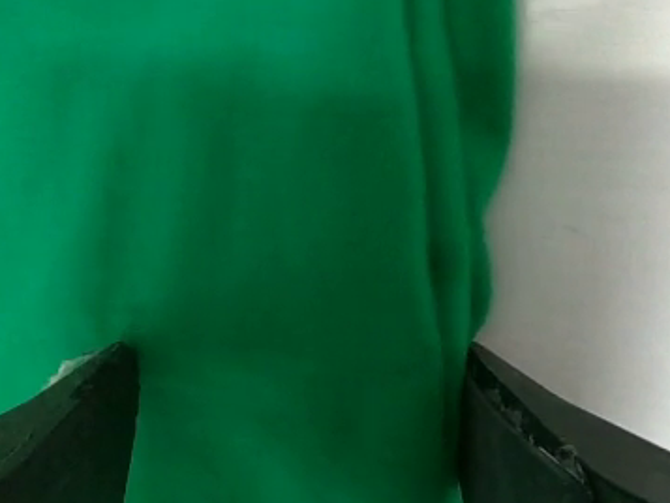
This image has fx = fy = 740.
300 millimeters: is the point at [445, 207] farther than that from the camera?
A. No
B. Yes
A
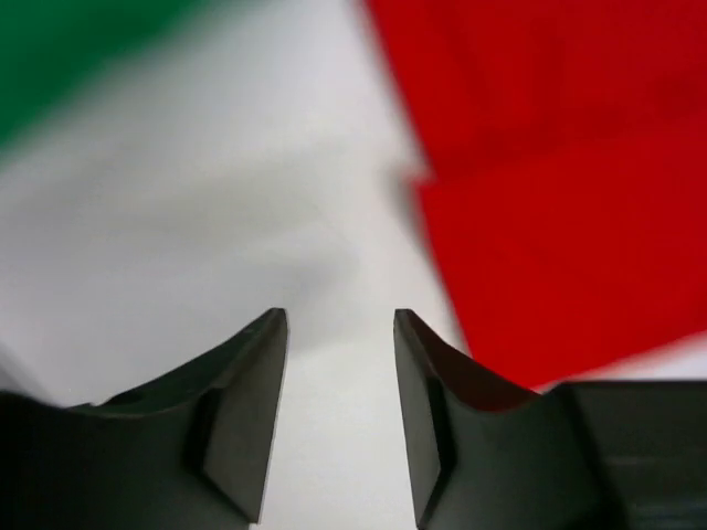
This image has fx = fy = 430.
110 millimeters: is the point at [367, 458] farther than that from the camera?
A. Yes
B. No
A
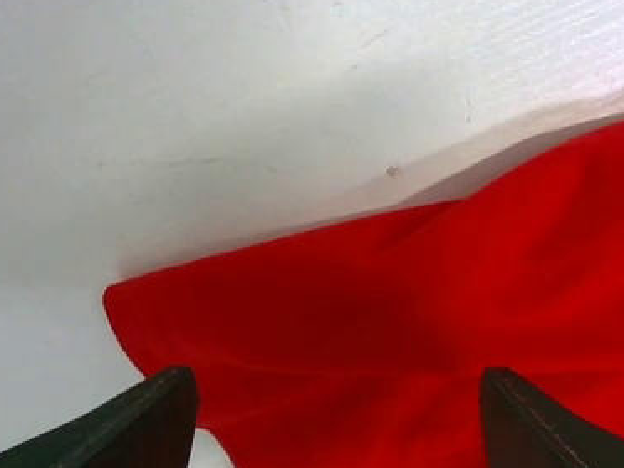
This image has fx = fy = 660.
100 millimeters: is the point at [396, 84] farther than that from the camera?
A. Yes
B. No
A
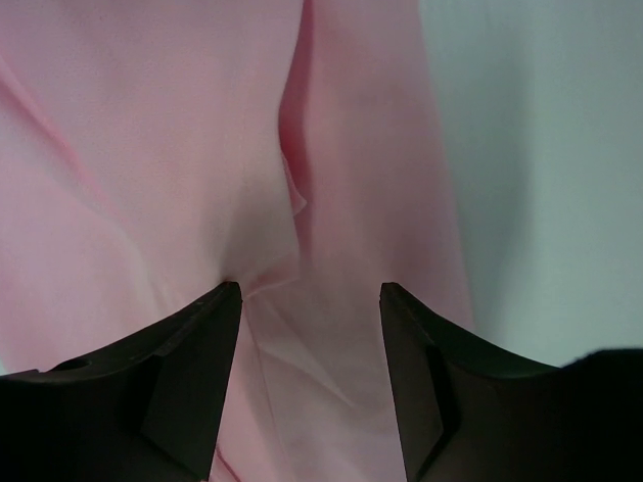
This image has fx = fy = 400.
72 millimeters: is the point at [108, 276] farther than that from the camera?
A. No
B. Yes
B
